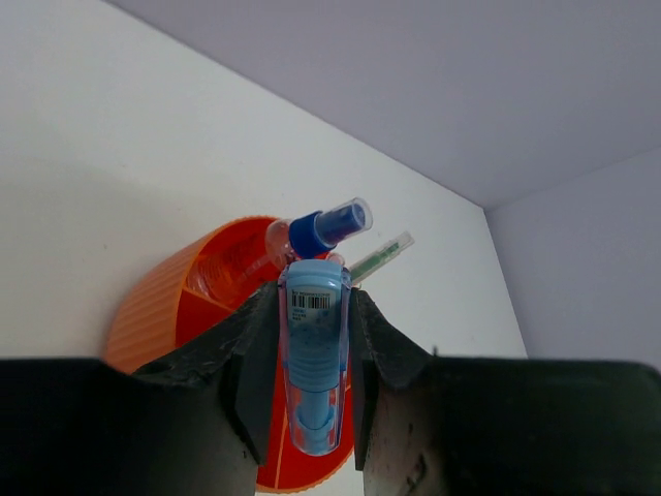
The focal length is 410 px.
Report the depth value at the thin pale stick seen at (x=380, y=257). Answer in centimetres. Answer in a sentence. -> It's about 21.3 cm away.
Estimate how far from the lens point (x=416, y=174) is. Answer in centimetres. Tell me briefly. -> Maybe 72.2 cm.
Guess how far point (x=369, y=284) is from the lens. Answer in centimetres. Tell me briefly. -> Around 48.3 cm.
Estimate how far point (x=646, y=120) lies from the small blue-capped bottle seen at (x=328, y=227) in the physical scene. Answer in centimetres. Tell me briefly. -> Around 76.4 cm.
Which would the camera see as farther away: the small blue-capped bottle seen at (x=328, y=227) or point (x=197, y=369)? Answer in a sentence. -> The small blue-capped bottle seen at (x=328, y=227) is farther.
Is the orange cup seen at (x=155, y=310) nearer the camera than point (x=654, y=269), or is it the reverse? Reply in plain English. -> The orange cup seen at (x=155, y=310), by the look of it.
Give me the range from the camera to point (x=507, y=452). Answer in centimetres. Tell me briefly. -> Depth: 3.0 cm.
